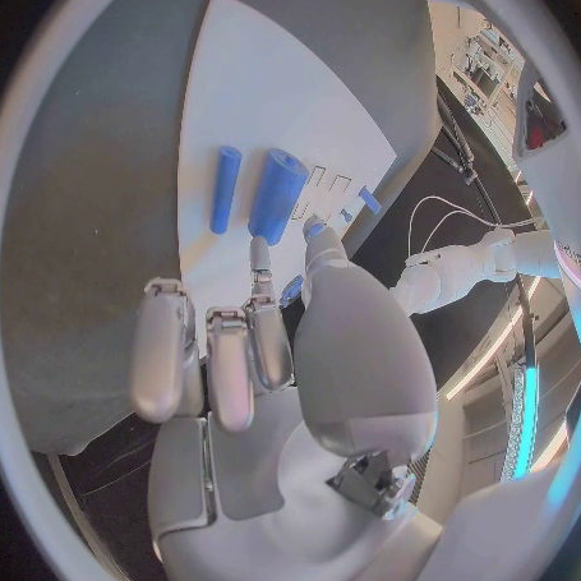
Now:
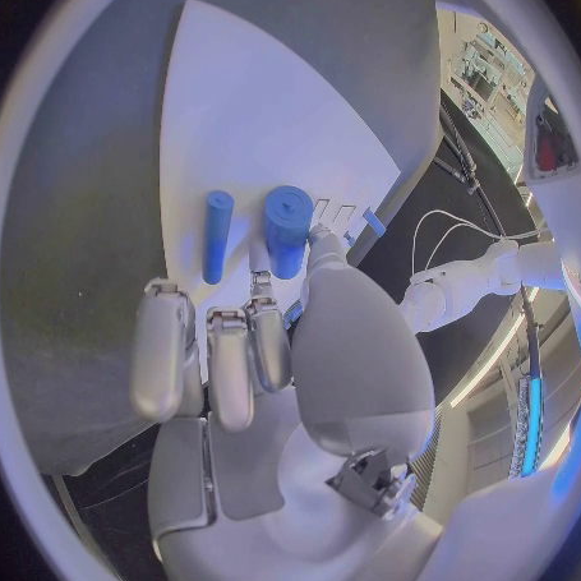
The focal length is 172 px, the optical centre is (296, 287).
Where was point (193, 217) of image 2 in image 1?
[205, 168]
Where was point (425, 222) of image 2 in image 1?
[422, 207]
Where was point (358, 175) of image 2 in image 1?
[353, 152]
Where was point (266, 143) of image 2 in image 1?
[270, 110]
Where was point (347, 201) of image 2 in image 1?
[343, 173]
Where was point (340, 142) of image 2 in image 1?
[335, 117]
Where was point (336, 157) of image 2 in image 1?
[332, 131]
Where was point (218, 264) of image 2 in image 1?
[225, 214]
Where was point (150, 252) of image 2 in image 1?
[164, 197]
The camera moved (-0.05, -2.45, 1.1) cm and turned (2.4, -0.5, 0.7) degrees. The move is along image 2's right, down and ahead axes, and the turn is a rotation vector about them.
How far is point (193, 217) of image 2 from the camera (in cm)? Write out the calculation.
Match in image 1: (205, 168)
Lens distortion: too large to triangulate
Depth by eye: about 8.1 cm
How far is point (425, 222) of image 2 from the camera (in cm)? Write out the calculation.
Match in image 1: (422, 207)
Lens distortion: too large to triangulate
Depth by eye: about 57.5 cm
